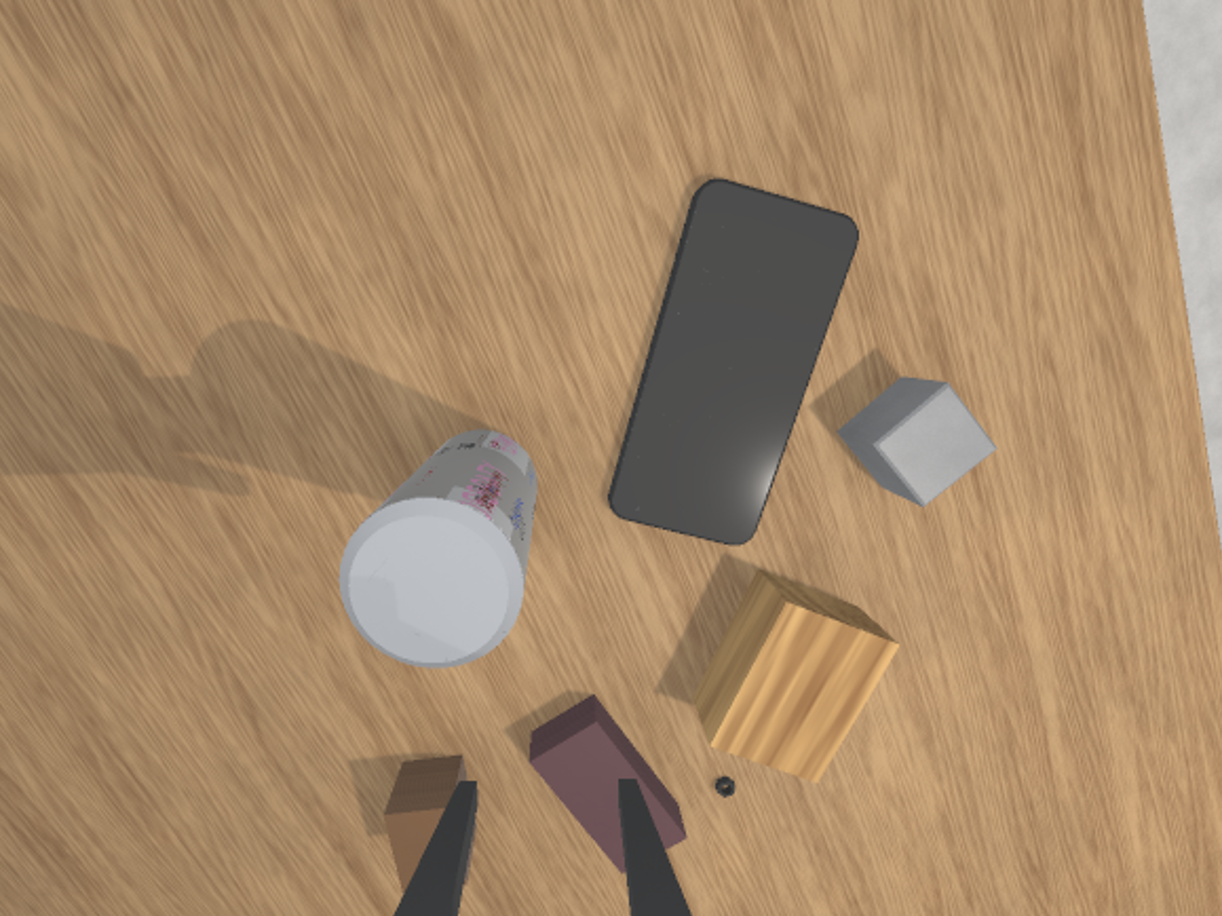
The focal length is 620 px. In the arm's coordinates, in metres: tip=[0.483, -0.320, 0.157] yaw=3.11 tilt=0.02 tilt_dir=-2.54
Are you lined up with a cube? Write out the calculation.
Cube: at (917, 440)
Where the gripper would land: (552, 566)
Gap right in the image ≈ 0.156 m
Gap up in the image ≈ 0.069 m
Image right, in the arm's axes = (cos(yaw), sin(yaw)) = (cos(3.11), sin(3.11)) = (-1.000, 0.032)
Image up, in the arm's axes = (-sin(yaw), cos(yaw)) = (-0.032, -1.000)
Move = gap right · image right + gap up · image up = 0.156 · (-1.000, 0.032) + 0.069 · (-0.032, -1.000) = (-0.158, -0.064) m
Target = tip + move = (0.483, -0.320) + (-0.158, -0.064) = (0.325, -0.384) m
Length of the move = √((-0.158)² + (-0.064)²) = 0.170 m
Lined up (within 0.02 m)? 0.170 ≥ 0.02, so no
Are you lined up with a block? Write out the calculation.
Block: at (592, 771)
Where the gripper would land: (552, 566)
Gap right in the image ≈ 0.018 m
Gap up in the image ≈ -0.104 m
Image right, in the arm's axes = (cos(yaw), sin(yaw)) = (cos(3.11), sin(3.11)) = (-1.000, 0.032)
Image up, in the arm's axes = (-sin(yaw), cos(yaw)) = (-0.032, -1.000)
Move = gap right · image right + gap up · image up = 0.018 · (-1.000, 0.032) + (-0.104) · (-0.032, -1.000) = (-0.015, 0.105) m
Target = tip + move = (0.483, -0.320) + (-0.015, 0.105) = (0.468, -0.215) m
Length of the move = √((-0.015)² + 0.105²) = 0.106 m
Lined up (within 0.02 m)? 0.106 ≥ 0.02, so no
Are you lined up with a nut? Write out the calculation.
Nut: at (724, 790)
Where the gripper would land: (552, 566)
Gap right in the image ≈ 0.095 m
Gap up in the image ≈ -0.138 m
Image right, in the arm's axes = (cos(yaw), sin(yaw)) = (cos(3.11), sin(3.11)) = (-1.000, 0.032)
Image up, in the arm's axes = (-sin(yaw), cos(yaw)) = (-0.032, -1.000)
Move = gap right · image right + gap up · image up = 0.095 · (-1.000, 0.032) + (-0.138) · (-0.032, -1.000) = (-0.091, 0.141) m
Target = tip + move = (0.483, -0.320) + (-0.091, 0.141) = (0.392, -0.179) m
Length of the move = √((-0.091)² + 0.141²) = 0.168 m
Lined up (within 0.02 m)? 0.168 ≥ 0.02, so no
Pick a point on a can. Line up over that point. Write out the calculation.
Can: at (446, 554)
Where the gripper would land: (552, 566)
Gap right in the image ≈ -0.028 m
Gap up in the image ≈ 0.056 m
Image right, in the arm's axes = (cos(yaw), sin(yaw)) = (cos(3.11), sin(3.11)) = (-1.000, 0.032)
Image up, in the arm's axes = (-sin(yaw), cos(yaw)) = (-0.032, -1.000)
Move = gap right · image right + gap up · image up = -0.028 · (-1.000, 0.032) + 0.056 · (-0.032, -1.000) = (0.026, -0.057) m
Target = tip + move = (0.483, -0.320) + (0.026, -0.057) = (0.509, -0.377) m
Length of the move = √(0.026² + (-0.057)²) = 0.063 m
Lined up already (within 0.02 m)? 0.063 ≥ 0.02, so no
